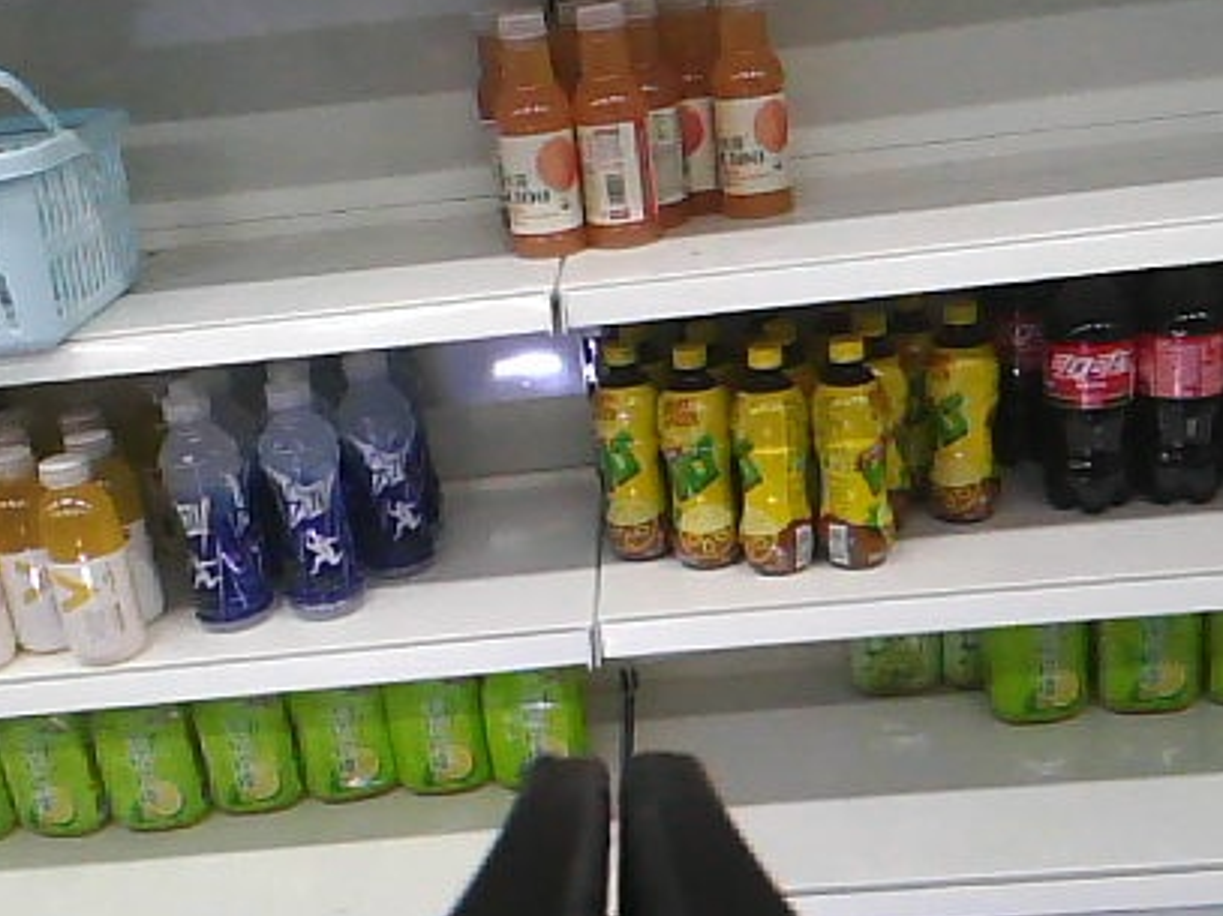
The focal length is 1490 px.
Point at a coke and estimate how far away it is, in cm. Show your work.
Position in the image: (1086, 316)
Edge pixels: (1048, 393), (1132, 395)
Apparent span = √((1132 − 1048)² + (395 − 393)²) = 84 px
Real span ≈ 7.2 cm
Distance = focal length × real span ÷ apparent span = 1490 × 7.2 ÷ 84 = 127.7 cm
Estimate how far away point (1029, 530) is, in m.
1.347
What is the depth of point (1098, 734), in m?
1.480
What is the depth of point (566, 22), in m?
1.255
